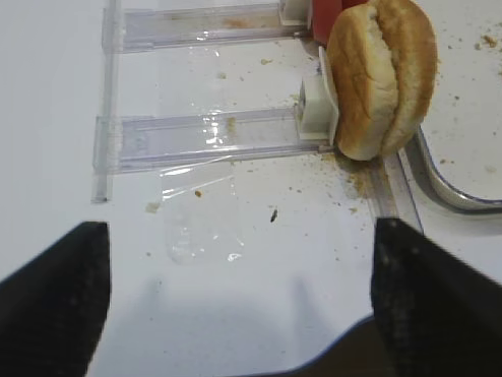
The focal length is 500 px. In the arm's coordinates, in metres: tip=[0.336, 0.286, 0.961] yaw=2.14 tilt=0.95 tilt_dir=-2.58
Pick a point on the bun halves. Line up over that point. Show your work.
Bun halves: at (382, 76)
Where the gripper would land: (232, 362)
Error right in the picture ~ 0.073 m
Error up in the picture ~ 0.118 m
Picture right, in the arm's axes = (cos(yaw), sin(yaw)) = (cos(2.14), sin(2.14)) = (-0.539, 0.842)
Picture up, in the arm's axes = (-sin(yaw), cos(yaw)) = (-0.842, -0.539)
Move = error right * picture right + error up * picture up = 0.073 * (-0.539, 0.842) + 0.118 * (-0.842, -0.539) = (-0.139, -0.002) m
New position = tip + move = (0.336, 0.286) + (-0.139, -0.002) = (0.197, 0.284) m
Distance to move = sqrt((-0.139)**2 + (-0.002)**2) = 0.139 m
Lined up already (within 0.02 m)? 0.139 >= 0.02, so no
